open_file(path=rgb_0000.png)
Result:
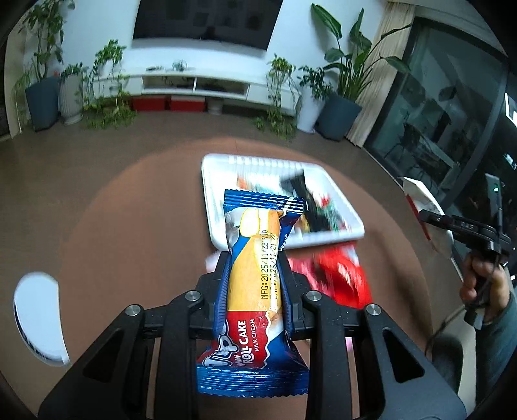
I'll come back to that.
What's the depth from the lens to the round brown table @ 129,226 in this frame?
0.9 feet.

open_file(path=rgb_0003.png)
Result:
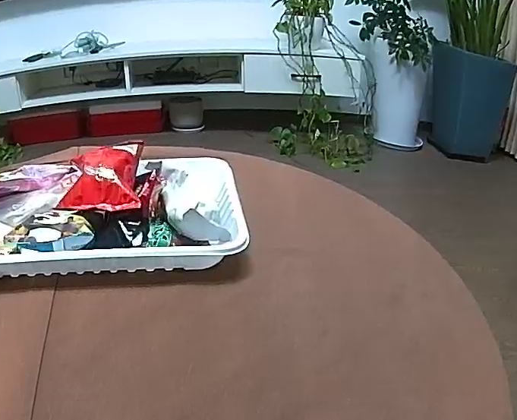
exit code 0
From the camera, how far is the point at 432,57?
The camera is 6.5 feet from the point at 432,57.

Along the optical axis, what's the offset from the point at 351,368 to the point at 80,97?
The gap is 5.5 feet.

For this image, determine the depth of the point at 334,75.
6.4 feet from the camera.

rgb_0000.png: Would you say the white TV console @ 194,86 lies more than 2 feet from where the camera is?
yes

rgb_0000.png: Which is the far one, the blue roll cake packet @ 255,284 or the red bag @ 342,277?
The red bag, it's more distant.

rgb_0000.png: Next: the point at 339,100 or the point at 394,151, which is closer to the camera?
Looks like the point at 339,100.

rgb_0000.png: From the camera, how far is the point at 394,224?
Roughly 1.5 feet.

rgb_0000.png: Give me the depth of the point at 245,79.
I'd say 5.2 feet.

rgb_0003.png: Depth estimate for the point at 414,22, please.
It's roughly 6.4 feet from the lens.

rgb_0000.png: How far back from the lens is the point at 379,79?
I'd estimate 5.5 feet.

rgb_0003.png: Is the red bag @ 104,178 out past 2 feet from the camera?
no

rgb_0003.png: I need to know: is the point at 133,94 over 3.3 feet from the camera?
yes

